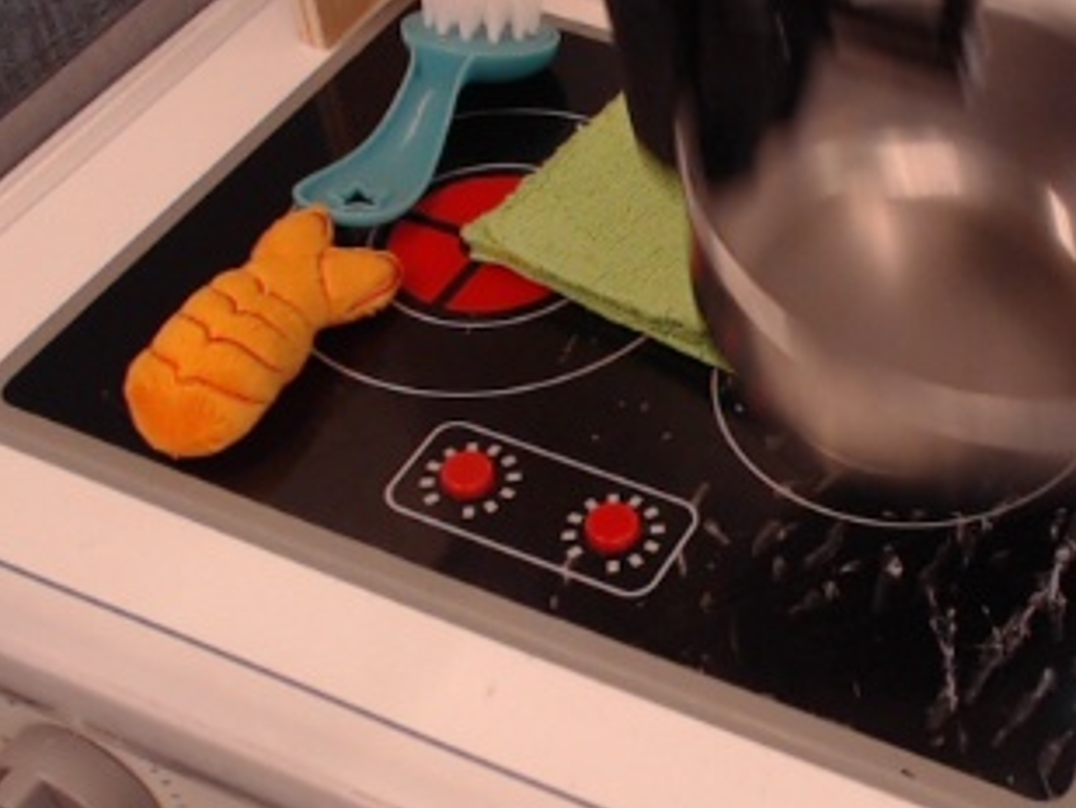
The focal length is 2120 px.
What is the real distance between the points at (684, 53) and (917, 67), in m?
0.054
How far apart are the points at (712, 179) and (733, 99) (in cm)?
2.3
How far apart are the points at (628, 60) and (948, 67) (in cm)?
6.4
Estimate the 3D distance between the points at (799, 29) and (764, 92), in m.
0.013
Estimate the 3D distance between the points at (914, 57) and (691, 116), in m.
0.063
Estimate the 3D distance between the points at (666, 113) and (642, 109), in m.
0.007
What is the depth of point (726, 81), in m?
0.402
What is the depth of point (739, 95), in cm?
40.3
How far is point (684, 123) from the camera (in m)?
0.434
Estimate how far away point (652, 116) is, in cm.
41.7
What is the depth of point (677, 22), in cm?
41.1
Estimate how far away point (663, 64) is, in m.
0.412
